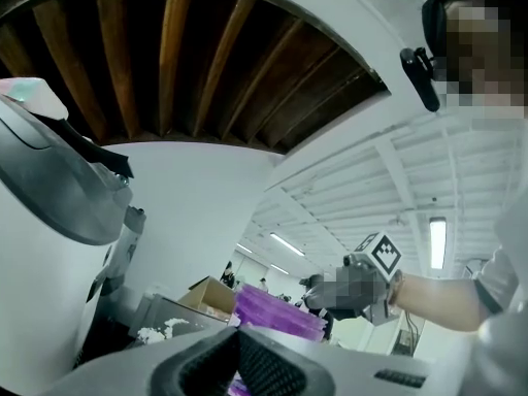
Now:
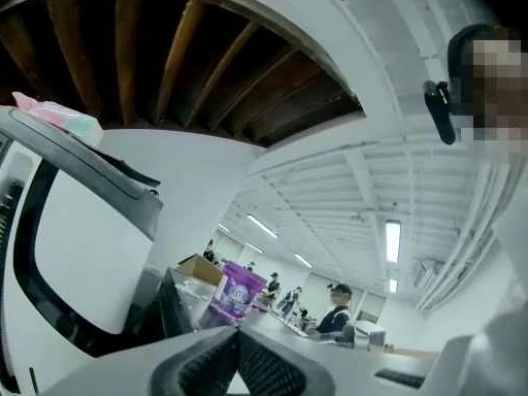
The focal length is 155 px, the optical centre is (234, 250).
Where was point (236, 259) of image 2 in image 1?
[259, 282]
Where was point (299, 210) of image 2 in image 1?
[327, 223]
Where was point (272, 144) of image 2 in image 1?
[291, 149]
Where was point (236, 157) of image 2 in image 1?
[252, 166]
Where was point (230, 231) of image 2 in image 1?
[252, 252]
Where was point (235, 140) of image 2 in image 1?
[249, 148]
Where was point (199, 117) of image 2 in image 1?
[207, 123]
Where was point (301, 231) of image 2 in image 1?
[330, 246]
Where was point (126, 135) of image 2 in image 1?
[131, 149]
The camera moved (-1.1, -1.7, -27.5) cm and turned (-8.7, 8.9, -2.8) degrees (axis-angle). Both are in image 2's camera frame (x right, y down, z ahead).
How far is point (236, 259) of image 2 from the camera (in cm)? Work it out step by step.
In image 1: (259, 282)
Lens distortion: small
With the camera's turn undone = (259, 282) rotated by (8.7, -8.9, 2.8) degrees = (233, 258)
Parallax in x = 233 - 236 = -3 px, too small to triangulate
Estimated depth ≈ 550.8 cm
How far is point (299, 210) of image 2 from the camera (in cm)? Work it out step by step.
In image 1: (327, 223)
Lens distortion: too large to triangulate
Estimated depth ≈ 305.7 cm
